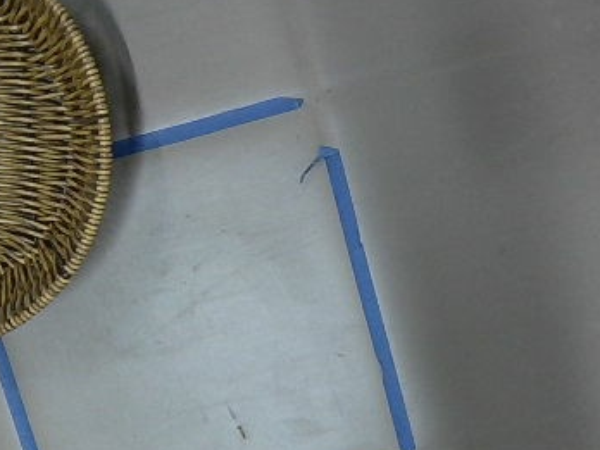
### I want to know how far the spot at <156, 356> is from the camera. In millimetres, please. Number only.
500

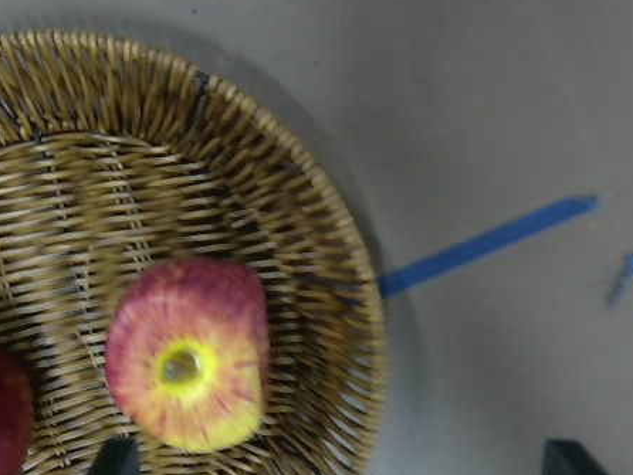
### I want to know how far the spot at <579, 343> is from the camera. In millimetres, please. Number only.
301

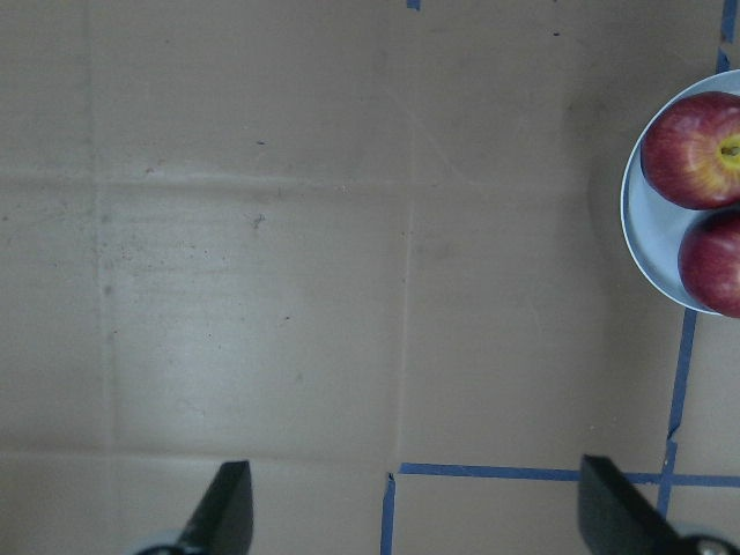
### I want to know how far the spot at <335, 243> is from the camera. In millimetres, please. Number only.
429

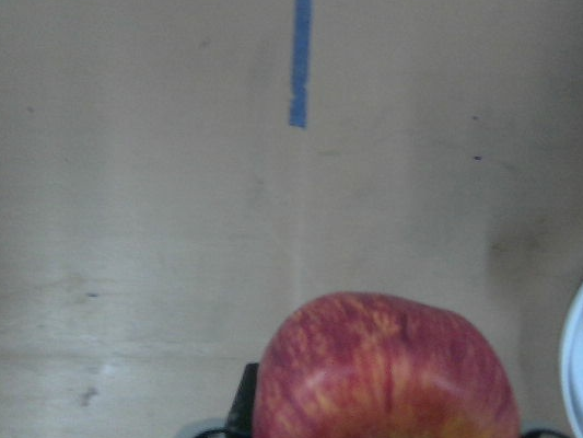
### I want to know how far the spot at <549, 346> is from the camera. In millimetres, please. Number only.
308

